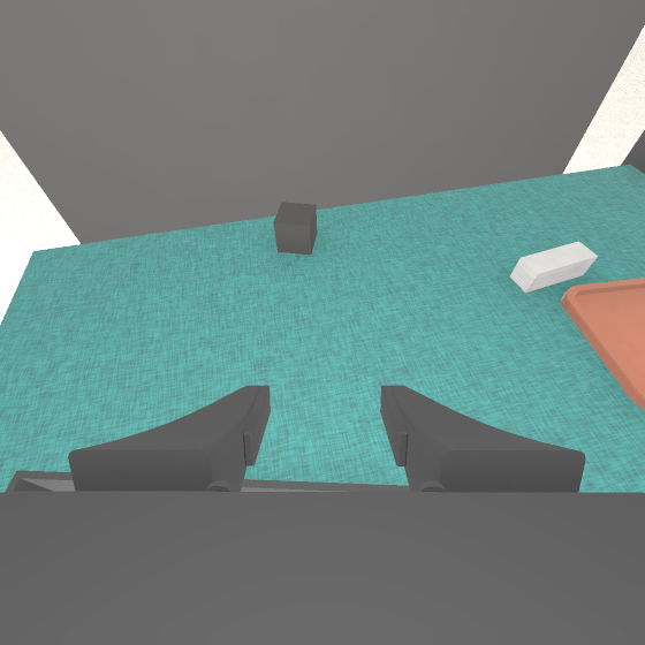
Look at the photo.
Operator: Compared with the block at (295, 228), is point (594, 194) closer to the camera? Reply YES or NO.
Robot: NO
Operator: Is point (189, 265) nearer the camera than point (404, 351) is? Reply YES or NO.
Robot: NO
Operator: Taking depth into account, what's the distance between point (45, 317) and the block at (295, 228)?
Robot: I'd say 0.265 m.
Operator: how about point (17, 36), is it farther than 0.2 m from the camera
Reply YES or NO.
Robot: YES
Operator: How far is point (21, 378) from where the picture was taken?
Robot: It's 0.301 m away.
